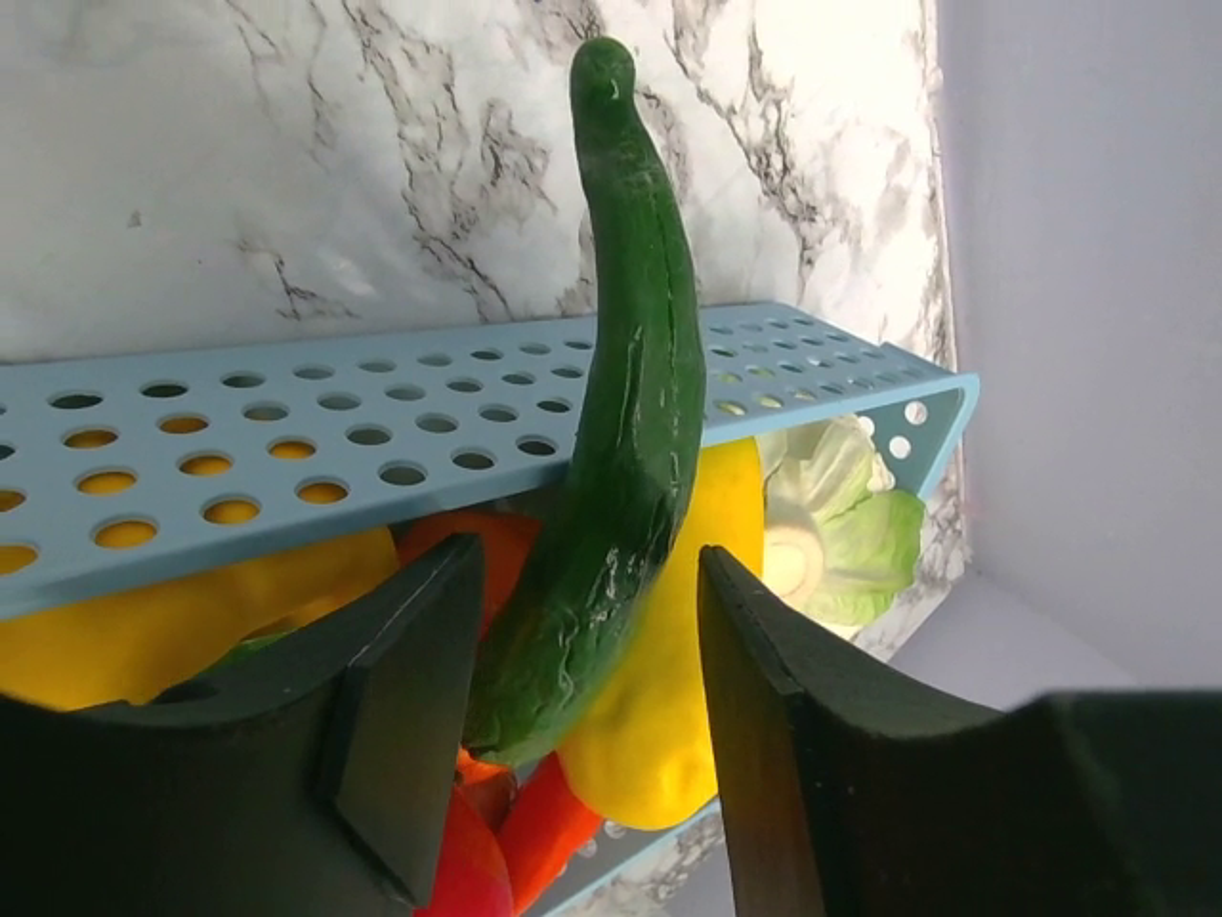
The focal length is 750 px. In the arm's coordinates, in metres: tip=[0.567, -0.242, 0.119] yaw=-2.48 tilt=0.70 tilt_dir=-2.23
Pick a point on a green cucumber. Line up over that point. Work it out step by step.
Green cucumber: at (558, 639)
Where the gripper would land: (584, 561)
Gap right in the image ≈ -0.015 m
Gap up in the image ≈ 0.000 m
Image right, in the arm's axes = (cos(yaw), sin(yaw)) = (cos(-2.48), sin(-2.48)) = (-0.789, -0.614)
Image up, in the arm's axes = (-sin(yaw), cos(yaw)) = (0.614, -0.789)
Move = gap right · image right + gap up · image up = -0.015 · (-0.789, -0.614) + 0.000 · (0.614, -0.789) = (0.012, 0.009) m
Target = tip + move = (0.567, -0.242) + (0.012, 0.009) = (0.579, -0.233) m
Distance to move = √(0.012² + 0.009²) = 0.015 m
Already lined up (within 0.02 m)? 0.015 < 0.02, so yes
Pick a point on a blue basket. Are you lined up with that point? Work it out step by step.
Blue basket: at (350, 434)
Where the gripper would land: (584, 561)
Gap right in the image ≈ -0.026 m
Gap up in the image ≈ 0.019 m
Image right, in the arm's axes = (cos(yaw), sin(yaw)) = (cos(-2.48), sin(-2.48)) = (-0.789, -0.614)
Image up, in the arm's axes = (-sin(yaw), cos(yaw)) = (0.614, -0.789)
Move = gap right · image right + gap up · image up = -0.026 · (-0.789, -0.614) + 0.019 · (0.614, -0.789) = (0.032, 0.001) m
Target = tip + move = (0.567, -0.242) + (0.032, 0.001) = (0.599, -0.241) m
Distance to move = √(0.032² + 0.001²) = 0.032 m
Lined up (within 0.02 m)? 0.032 ≥ 0.02, so no
